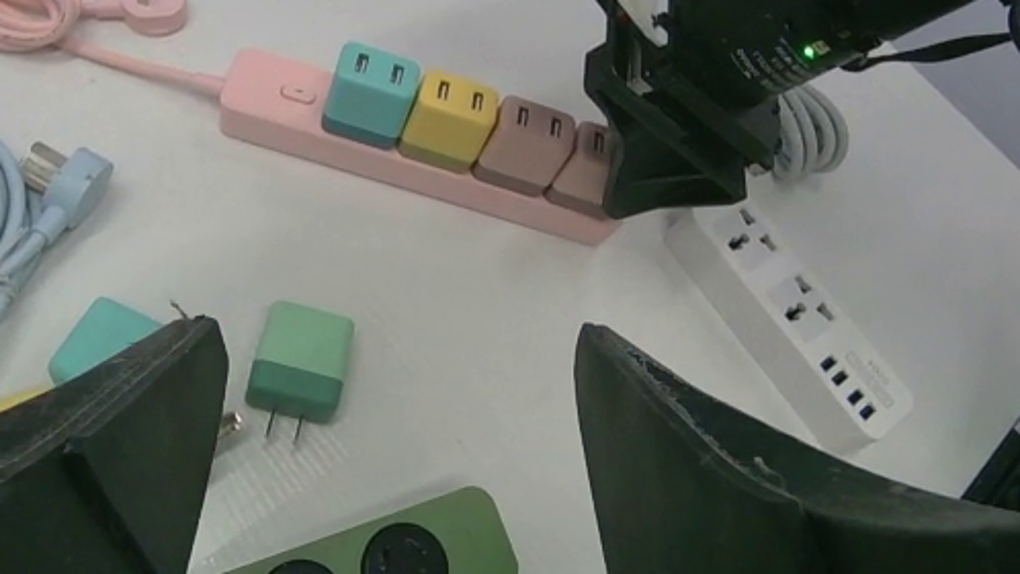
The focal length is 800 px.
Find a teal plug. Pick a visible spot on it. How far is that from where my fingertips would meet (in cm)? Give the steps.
Where the fingertips would meet: at (397, 332), depth ≈ 15.0 cm
Teal plug: at (371, 89), depth ≈ 38.5 cm
Ahead = object depth - fingertip depth = 38.5 - 15.0 = 23.5 cm
Right of the fingertips ≈ -2.0 cm
Down from the fingertips ≈ -9.1 cm
Total distance = sqrt(ahead^2 + right^2 + down^2) = sqrt(23.5^2 + (-2.0)^2 + (-9.1)^2) = 25.3 cm
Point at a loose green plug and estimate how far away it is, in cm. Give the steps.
Pixel: (302, 367)
Opposite edges: (288, 417), (315, 307)
Span in the image = sqrt((315 - 288)^2 + (417 - 307)^2) = 113 px
Actual span ≈ 5.1 cm
Distance = focal length * actual span / span in the image = 800 * 5.1 / 113 = 36.1 cm
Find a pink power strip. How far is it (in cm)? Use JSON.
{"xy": [281, 97], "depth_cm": 42.1}
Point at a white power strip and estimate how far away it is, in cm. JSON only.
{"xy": [793, 312], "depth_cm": 44.9}
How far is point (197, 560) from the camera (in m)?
0.331
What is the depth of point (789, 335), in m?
0.436
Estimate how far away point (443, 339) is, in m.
0.412
